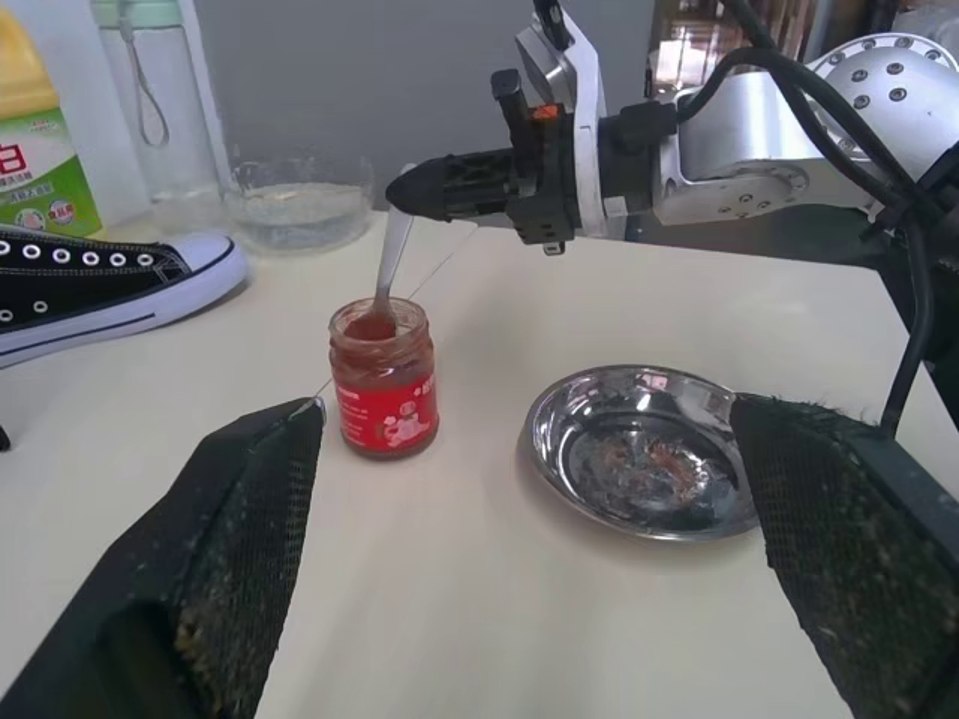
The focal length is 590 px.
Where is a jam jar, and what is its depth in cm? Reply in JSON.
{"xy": [384, 381], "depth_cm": 30.3}
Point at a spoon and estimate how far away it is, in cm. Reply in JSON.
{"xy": [375, 325], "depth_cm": 31.2}
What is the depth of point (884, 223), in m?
0.235
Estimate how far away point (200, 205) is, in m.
0.606
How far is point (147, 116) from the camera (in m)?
0.559
